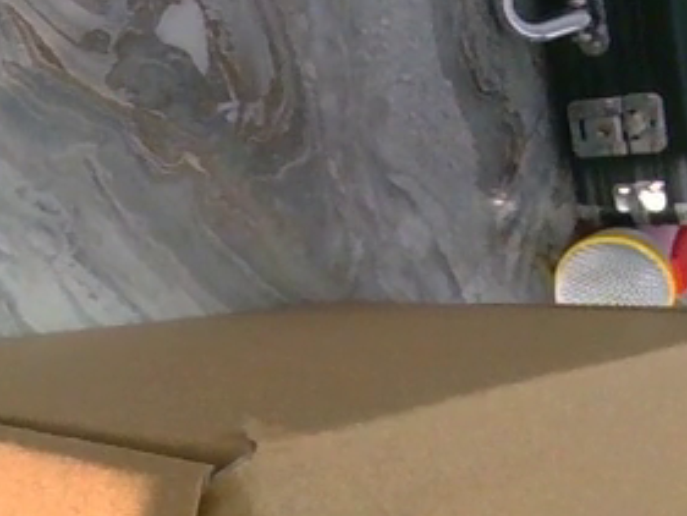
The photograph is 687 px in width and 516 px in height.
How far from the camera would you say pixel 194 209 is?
279 mm

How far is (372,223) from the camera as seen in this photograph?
0.351 m

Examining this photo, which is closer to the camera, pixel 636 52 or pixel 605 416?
pixel 605 416

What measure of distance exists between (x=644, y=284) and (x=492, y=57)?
0.122 meters

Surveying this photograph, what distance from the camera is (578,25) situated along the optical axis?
42.2cm

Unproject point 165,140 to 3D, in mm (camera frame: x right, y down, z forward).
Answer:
(-51, -33, 270)

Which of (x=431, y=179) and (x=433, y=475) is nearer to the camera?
(x=433, y=475)

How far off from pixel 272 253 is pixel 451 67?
0.432ft

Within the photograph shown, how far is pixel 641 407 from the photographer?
17.5 cm

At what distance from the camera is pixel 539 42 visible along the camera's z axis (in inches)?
17.97

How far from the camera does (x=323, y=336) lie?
0.208m

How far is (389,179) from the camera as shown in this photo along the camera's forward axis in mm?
360

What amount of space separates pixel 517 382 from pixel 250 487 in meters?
0.056

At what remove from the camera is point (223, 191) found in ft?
0.948

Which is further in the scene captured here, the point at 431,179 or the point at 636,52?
the point at 636,52

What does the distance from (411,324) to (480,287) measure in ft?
0.629

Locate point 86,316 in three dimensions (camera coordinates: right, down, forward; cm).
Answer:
(-6.8, 1.5, 24.7)

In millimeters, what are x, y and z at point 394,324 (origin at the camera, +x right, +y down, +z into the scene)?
(12, 16, 230)

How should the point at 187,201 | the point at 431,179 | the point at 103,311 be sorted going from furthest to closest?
the point at 431,179 → the point at 187,201 → the point at 103,311

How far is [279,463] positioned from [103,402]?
39 mm

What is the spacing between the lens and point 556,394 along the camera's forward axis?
0.483 feet

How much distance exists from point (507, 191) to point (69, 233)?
0.237 meters

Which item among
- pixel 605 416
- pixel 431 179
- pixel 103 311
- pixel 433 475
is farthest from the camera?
pixel 431 179
